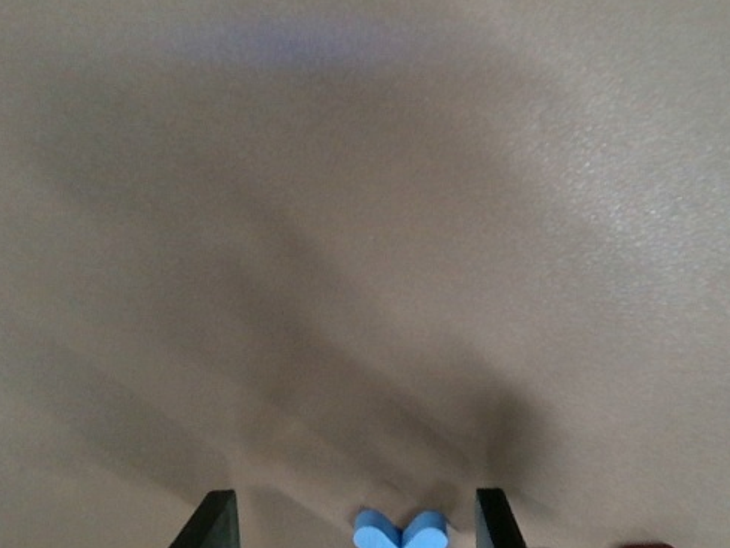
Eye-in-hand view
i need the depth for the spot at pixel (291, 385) 0.153 m
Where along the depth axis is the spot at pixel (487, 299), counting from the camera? 0.141 m
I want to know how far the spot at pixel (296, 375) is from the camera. 0.152 m
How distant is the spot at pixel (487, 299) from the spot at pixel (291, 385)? 0.056 m
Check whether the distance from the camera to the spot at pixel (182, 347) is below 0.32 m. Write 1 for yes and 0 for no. 1
